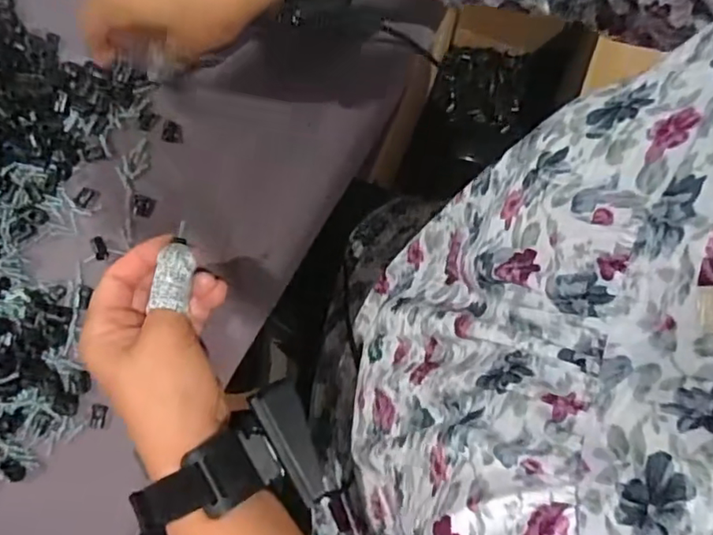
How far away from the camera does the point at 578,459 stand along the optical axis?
185 millimetres

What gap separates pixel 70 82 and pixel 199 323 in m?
0.20

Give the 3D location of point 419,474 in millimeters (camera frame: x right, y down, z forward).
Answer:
(27, 90, 248)

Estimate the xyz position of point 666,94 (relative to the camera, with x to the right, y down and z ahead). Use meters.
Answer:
(0.118, -0.066, 0.226)

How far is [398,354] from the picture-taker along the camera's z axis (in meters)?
0.32

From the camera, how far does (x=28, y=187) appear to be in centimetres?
38.6

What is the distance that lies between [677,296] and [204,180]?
304 millimetres

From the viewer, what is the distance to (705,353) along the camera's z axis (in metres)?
0.19

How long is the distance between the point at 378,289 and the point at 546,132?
172mm

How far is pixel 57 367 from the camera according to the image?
36.5 centimetres

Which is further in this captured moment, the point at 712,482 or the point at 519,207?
the point at 519,207

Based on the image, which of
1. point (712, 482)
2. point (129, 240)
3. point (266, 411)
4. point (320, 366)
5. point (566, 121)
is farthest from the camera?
point (320, 366)

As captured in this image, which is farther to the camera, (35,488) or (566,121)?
(35,488)

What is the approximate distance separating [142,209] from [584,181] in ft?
0.94

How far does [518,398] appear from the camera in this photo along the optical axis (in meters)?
0.21

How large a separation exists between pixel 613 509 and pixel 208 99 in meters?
0.35

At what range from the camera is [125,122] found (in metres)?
0.40

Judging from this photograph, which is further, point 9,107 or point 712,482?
point 9,107

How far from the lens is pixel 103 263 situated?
0.38 meters

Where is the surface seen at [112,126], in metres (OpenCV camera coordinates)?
(-0.173, -0.099, 0.402)

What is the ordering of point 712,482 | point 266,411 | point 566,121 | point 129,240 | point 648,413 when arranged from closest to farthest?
1. point 712,482
2. point 648,413
3. point 566,121
4. point 266,411
5. point 129,240

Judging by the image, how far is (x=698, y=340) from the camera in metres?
0.19

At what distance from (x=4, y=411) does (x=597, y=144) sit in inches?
14.57
